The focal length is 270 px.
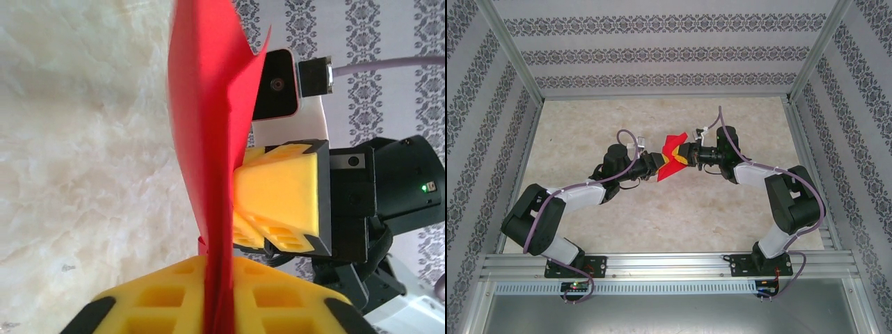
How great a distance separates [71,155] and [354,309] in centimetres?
24.2

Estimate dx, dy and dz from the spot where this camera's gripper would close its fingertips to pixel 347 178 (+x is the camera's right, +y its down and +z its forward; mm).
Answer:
(70, -29, 54)

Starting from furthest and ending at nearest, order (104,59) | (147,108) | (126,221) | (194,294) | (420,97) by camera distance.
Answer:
1. (420,97)
2. (147,108)
3. (126,221)
4. (104,59)
5. (194,294)

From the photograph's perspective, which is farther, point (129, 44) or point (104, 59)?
point (129, 44)

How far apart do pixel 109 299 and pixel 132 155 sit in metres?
0.277

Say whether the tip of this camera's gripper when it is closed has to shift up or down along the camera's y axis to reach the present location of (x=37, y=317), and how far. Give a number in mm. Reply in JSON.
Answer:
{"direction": "down", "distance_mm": 77}

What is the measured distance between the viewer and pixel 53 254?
0.711ft

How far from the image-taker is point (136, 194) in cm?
33.0

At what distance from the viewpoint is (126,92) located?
31.6cm

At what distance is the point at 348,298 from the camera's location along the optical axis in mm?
225

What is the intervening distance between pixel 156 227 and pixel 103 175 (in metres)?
0.126

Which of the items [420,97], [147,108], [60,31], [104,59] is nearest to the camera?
[60,31]

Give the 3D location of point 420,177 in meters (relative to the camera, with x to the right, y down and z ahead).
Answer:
(0.140, 0.005, 0.188)

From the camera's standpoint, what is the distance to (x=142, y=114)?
34.9 cm

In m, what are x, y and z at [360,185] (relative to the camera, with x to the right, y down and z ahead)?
(0.075, 0.008, 0.144)

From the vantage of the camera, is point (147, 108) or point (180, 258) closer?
point (147, 108)

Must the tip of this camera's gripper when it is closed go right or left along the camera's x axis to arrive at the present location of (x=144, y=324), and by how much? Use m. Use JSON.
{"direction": "left", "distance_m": 0.017}

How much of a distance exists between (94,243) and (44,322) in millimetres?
73

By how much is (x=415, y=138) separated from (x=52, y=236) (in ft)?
0.934

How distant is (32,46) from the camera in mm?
205

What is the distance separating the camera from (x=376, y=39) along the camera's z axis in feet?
1.945

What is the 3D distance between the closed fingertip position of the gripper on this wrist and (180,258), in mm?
364

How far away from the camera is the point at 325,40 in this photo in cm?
62.4

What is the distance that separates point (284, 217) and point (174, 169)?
0.345 metres

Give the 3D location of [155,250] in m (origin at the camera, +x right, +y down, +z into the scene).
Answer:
(-0.083, 0.110, 0.368)

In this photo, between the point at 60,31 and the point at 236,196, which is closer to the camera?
the point at 236,196

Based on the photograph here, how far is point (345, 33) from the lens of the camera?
611 millimetres
